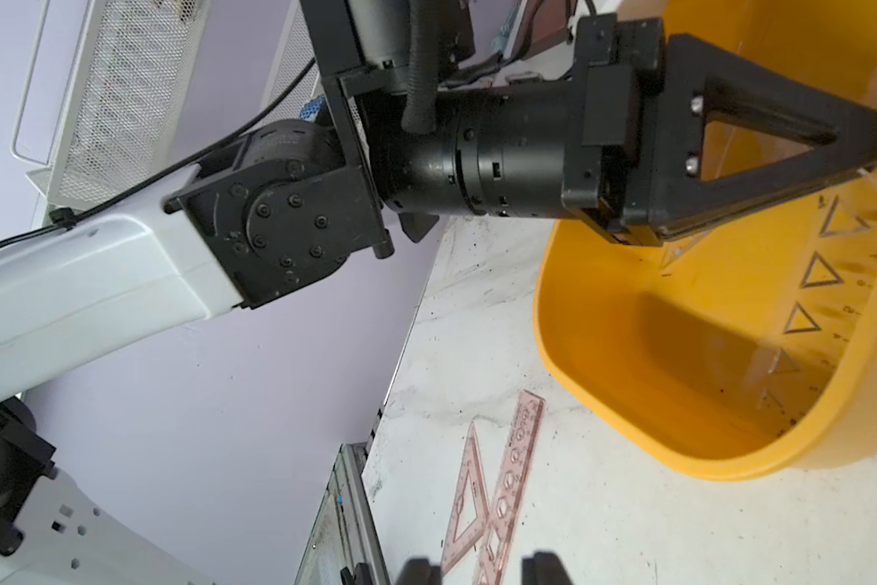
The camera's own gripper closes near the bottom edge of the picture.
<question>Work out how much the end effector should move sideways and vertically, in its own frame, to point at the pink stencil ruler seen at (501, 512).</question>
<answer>Right: 0.017 metres, then down: 0.205 metres</answer>
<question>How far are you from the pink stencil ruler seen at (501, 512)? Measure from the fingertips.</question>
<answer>Approx. 0.286 metres</answer>
